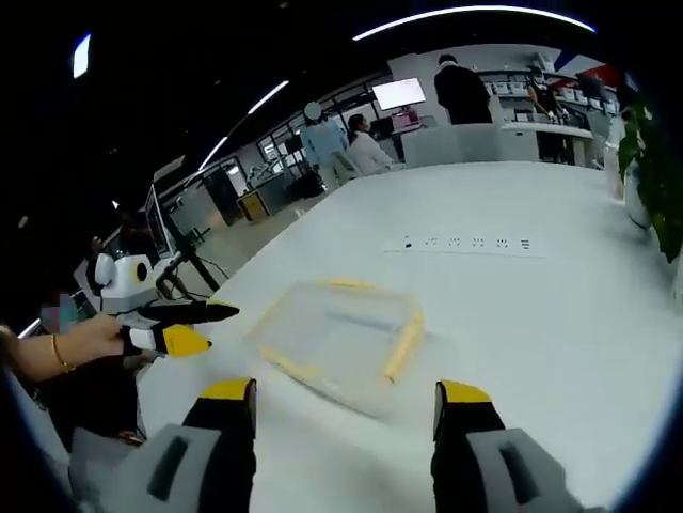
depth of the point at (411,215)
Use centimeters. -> 49.1 centimeters
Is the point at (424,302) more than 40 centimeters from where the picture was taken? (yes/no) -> no
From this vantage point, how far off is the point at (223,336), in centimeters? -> 38.7 centimeters
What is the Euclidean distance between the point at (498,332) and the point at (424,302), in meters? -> 0.107 meters
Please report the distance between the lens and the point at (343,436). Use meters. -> 0.176 meters
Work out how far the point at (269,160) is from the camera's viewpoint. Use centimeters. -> 494.1 centimeters
